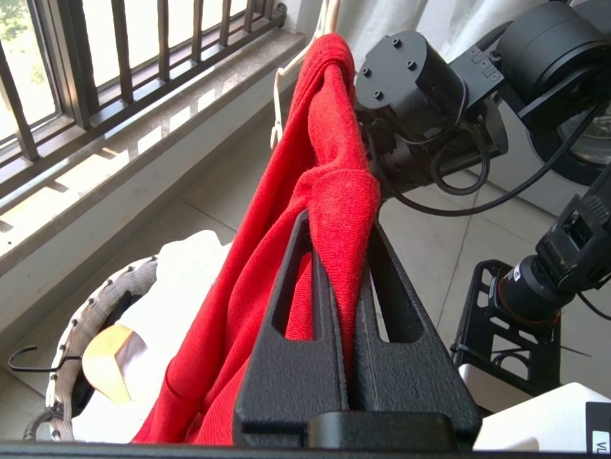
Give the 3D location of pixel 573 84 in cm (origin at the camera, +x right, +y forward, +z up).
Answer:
(17.9, 27.7, 9.7)

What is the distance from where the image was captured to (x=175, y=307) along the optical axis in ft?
2.317

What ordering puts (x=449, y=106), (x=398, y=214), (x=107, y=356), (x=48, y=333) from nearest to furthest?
(x=449, y=106) → (x=107, y=356) → (x=48, y=333) → (x=398, y=214)

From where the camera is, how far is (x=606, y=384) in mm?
1219

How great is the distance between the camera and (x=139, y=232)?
1099mm

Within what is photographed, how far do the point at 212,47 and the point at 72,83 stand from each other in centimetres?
47.5

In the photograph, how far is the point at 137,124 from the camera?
1003 millimetres

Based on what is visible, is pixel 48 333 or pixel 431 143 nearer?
pixel 431 143

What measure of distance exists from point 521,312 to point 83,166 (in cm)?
89.1

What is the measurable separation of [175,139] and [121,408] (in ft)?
2.208

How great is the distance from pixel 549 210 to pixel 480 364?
1.191 m

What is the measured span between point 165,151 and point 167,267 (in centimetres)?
41.4

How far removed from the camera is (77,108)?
0.848 metres

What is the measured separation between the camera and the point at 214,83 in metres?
1.183

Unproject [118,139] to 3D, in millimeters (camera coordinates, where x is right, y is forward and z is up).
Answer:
(-436, 959, 209)

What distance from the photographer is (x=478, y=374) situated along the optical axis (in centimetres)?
59.0

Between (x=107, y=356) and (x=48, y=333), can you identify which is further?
(x=48, y=333)

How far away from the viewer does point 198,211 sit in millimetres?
1222

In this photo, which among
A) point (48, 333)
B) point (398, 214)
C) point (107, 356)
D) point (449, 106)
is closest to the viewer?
point (449, 106)

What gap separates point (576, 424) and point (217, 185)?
1.126m

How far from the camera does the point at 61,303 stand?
935 millimetres

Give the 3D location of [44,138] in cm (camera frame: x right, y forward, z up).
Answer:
(-53.0, 83.2, 18.6)

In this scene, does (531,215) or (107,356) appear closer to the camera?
(107,356)
